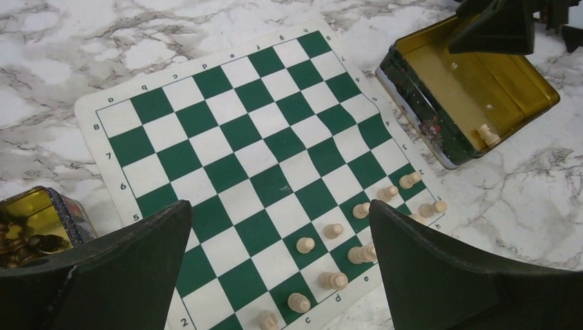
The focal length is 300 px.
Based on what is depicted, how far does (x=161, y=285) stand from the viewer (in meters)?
0.11

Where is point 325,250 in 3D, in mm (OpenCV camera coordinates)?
(36, 91, 317)

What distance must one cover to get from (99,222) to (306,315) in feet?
0.73

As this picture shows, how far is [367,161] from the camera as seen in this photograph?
360mm

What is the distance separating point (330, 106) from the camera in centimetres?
37.7

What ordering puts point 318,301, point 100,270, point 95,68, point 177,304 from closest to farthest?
1. point 100,270
2. point 177,304
3. point 318,301
4. point 95,68

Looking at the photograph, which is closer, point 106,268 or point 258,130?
point 106,268

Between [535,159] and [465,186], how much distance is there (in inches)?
5.05

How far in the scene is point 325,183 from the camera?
34.2 cm

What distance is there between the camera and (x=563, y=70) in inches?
18.78

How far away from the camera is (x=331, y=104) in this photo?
0.38 meters

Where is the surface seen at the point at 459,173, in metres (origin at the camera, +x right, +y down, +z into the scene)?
(0.215, 0.011, 0.378)

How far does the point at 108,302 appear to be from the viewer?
81 millimetres

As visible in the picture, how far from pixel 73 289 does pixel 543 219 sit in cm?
48.7

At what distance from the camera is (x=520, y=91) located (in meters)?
0.42

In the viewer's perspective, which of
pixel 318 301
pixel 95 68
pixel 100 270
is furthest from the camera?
pixel 95 68

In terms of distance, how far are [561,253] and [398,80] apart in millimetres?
296

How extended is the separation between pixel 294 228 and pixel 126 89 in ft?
0.81

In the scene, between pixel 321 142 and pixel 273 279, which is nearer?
pixel 273 279

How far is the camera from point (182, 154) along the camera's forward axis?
326 millimetres

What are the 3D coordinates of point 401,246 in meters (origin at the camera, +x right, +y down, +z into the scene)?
(0.039, 0.029, 0.106)

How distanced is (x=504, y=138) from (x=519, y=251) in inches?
5.47
